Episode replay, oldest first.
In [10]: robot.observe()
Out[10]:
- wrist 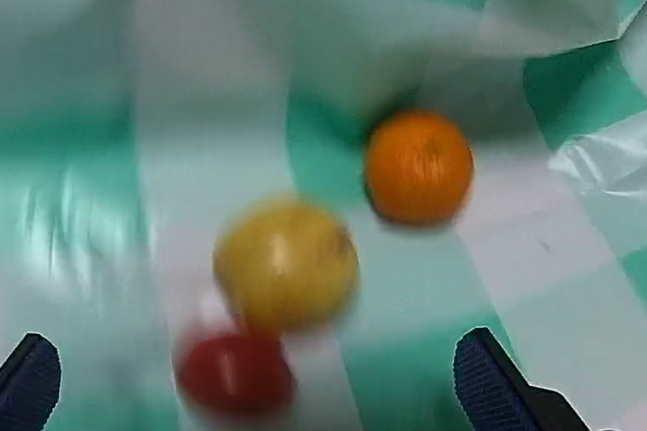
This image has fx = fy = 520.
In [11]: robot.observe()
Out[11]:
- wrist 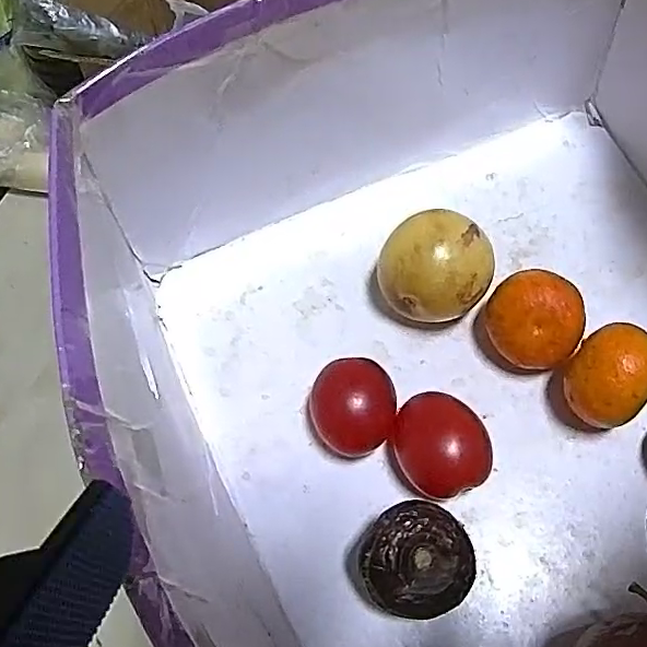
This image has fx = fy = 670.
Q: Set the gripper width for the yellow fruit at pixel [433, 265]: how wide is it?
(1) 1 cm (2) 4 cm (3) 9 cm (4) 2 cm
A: (2) 4 cm
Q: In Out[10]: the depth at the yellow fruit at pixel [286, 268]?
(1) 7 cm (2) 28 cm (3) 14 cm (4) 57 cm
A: (3) 14 cm
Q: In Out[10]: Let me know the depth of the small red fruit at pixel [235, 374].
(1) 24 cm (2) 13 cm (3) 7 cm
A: (2) 13 cm
